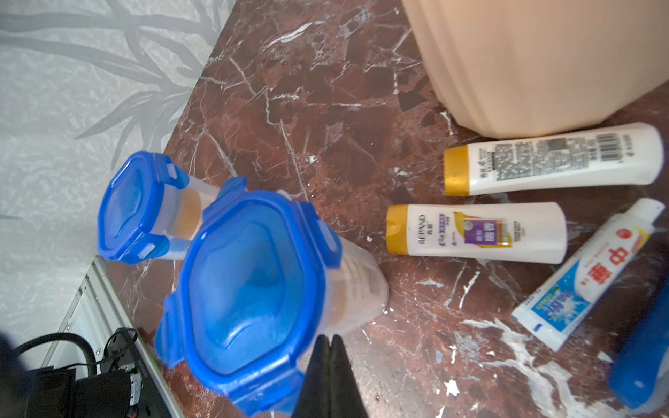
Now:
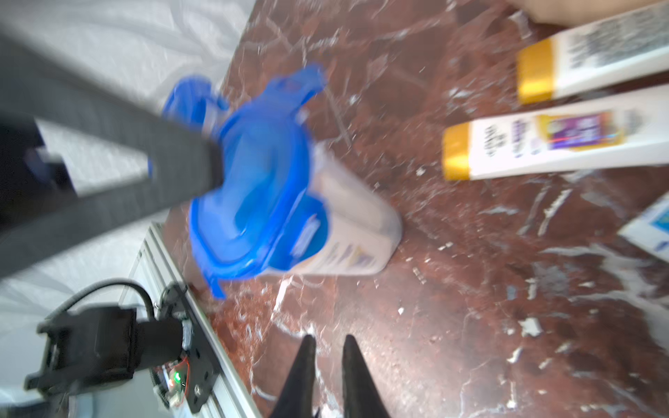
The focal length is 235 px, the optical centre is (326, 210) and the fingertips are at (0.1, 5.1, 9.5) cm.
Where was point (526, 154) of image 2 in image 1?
[448, 243]
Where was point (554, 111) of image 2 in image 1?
[467, 210]
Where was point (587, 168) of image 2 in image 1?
[490, 259]
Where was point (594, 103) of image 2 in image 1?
[495, 209]
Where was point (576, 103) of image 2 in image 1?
[483, 205]
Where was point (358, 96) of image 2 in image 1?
[316, 156]
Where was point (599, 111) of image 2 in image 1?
[497, 219]
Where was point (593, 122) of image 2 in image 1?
[493, 227]
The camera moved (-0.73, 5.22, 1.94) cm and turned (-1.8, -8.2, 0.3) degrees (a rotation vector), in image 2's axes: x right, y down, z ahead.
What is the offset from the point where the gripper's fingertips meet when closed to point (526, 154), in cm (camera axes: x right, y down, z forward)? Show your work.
Match in image 1: (448, 243)
Lens distortion: small
Corrected for the turn = (448, 243) rotated by (1.8, 8.2, -0.3) degrees = (494, 237)
Shift in y = 237 - 154 = 83 px
Pixels from centre = 237 - 210 = 27 px
Depth = (focal length * move down - pixels from centre * move ahead) / shift = (235 * 5.22 - 27 * 1.94) / 83 = (1226.7 - 52.38) / 83 = 1174.32 / 83 = 14.1 cm
Right of the camera ≈ 12.0 cm
Down from the camera ≈ -3.2 cm
From the fingertips = (right, down, depth) - fingertips = (12.0, -3.2, 14.1) - (0.1, 5.1, 9.5) = (11.9, -8.3, 4.6) cm
Between the fingers? no
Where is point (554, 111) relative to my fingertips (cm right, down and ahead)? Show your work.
Match in image 1: (467, 210)
Lens distortion: small
Corrected for the turn = (467, 210) rotated by (1.8, 8.2, -0.3) degrees = (517, 201)
Shift in y = 201 - 111 = 90 px
Pixels from centre = 201 - 210 = -9 px
Depth = (focal length * move down - pixels from centre * move ahead) / shift = (235 * 5.22 - (-9) * 1.94) / 90 = (1226.7 - (-17.46)) / 90 = 1244.16 / 90 = 13.8 cm
Right of the camera ≈ 13.4 cm
Down from the camera ≈ -5.5 cm
From the fingertips = (right, down, depth) - fingertips = (13.4, -5.5, 13.8) - (0.1, 5.1, 9.5) = (13.3, -10.6, 4.3) cm
Between the fingers? no
